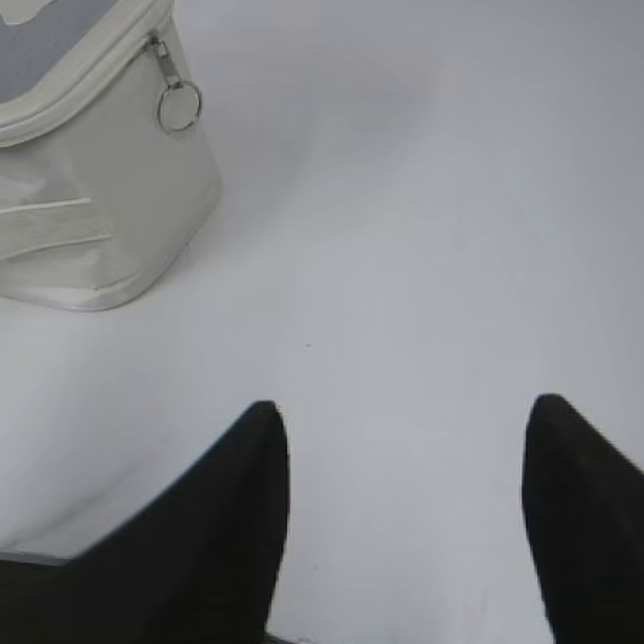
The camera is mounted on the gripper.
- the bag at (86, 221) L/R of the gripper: Left.
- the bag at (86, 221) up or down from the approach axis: Down.
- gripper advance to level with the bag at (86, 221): 0.243 m.
